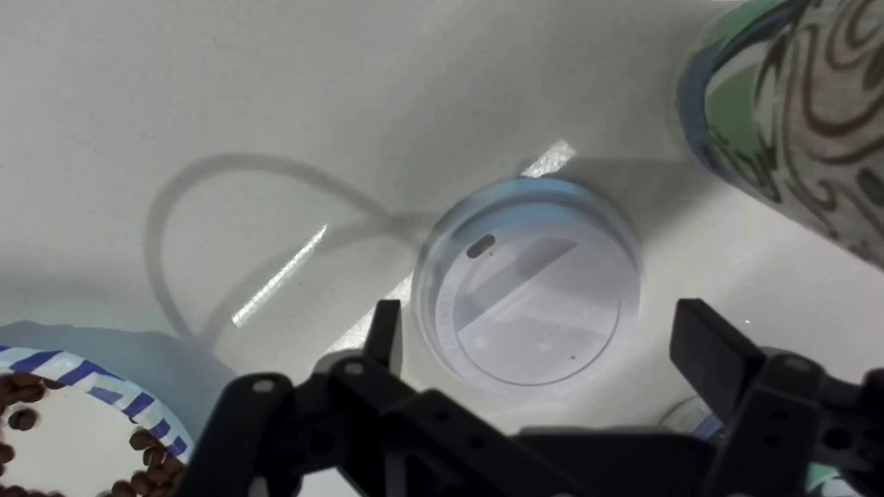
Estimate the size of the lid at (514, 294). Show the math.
Real span ≈ 9.2 cm
Endpoints: (448, 369), (601, 196)
Apparent span = √((601 − 448)² + (369 − 196)²) = 231 px
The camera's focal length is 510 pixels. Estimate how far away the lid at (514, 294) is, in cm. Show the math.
Depth = focal length × real span / apparent span = 510 × 9.2 / 231 = 20.3 cm
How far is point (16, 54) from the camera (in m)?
0.162
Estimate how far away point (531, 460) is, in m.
0.077
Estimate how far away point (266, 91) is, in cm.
17.0
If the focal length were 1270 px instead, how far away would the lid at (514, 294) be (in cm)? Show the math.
Depth = focal length × real span / apparent span = 1270 × 9.2 / 231 = 50.6 cm
